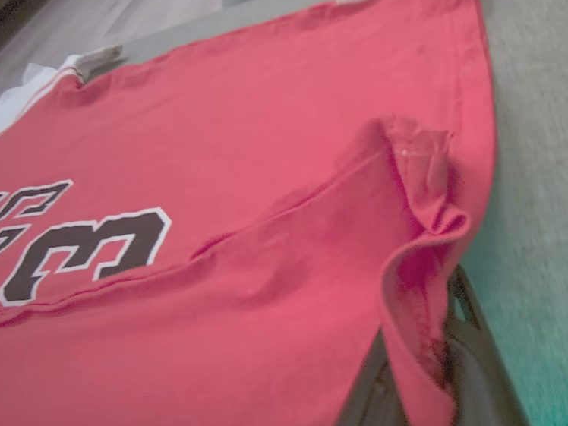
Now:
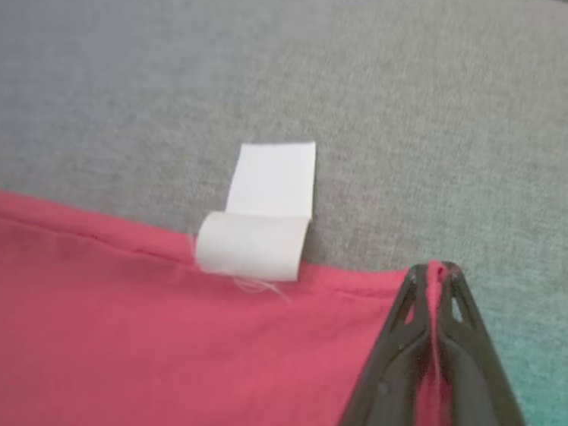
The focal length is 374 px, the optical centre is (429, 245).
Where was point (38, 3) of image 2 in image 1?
[219, 27]
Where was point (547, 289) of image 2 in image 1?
out of view
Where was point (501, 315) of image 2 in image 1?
out of view
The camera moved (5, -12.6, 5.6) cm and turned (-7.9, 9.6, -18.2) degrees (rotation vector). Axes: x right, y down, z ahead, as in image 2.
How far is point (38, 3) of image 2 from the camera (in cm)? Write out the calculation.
Match in image 1: (219, 27)
Lens distortion: too large to triangulate
Depth by eye ≈ 16.0 cm
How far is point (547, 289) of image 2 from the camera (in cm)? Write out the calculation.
Match in image 1: out of view, so can't triangulate
Depth by eye ≈ 12.0 cm
